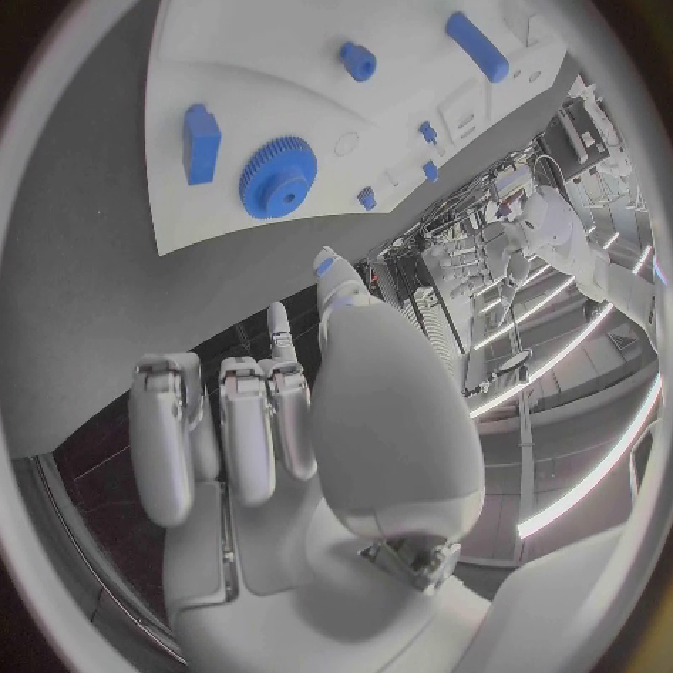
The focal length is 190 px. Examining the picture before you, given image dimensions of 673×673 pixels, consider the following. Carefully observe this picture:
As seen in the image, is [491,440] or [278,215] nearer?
[278,215]

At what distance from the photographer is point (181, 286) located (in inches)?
6.35

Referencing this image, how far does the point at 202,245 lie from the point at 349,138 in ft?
0.48

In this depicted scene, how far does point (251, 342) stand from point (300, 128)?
703 mm

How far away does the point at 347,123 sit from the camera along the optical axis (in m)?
0.11

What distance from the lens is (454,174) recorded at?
1.133ft

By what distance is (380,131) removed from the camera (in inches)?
5.21

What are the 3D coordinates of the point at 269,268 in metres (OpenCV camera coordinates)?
(-0.102, -0.084, 0.275)

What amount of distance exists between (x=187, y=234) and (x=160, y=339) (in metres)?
0.18

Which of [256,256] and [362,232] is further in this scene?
[362,232]

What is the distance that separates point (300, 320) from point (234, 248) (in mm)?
703

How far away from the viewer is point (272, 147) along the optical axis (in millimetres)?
93

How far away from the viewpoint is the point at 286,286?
42.6cm

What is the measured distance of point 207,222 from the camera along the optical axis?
0.376 feet

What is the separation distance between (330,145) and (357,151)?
0.04m

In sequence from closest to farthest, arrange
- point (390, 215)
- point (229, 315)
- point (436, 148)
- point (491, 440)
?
point (436, 148) < point (229, 315) < point (390, 215) < point (491, 440)

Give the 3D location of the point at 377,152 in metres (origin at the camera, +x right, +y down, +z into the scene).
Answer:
(0.044, -0.150, 0.160)

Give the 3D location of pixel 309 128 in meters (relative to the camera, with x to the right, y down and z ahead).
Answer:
(-0.017, -0.112, 0.099)

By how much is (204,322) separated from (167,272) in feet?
0.54

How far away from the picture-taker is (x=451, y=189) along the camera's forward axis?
1.521ft

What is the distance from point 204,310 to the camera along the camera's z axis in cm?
24.3

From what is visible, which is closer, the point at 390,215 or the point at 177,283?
the point at 177,283

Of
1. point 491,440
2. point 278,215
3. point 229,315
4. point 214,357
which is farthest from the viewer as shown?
point 491,440
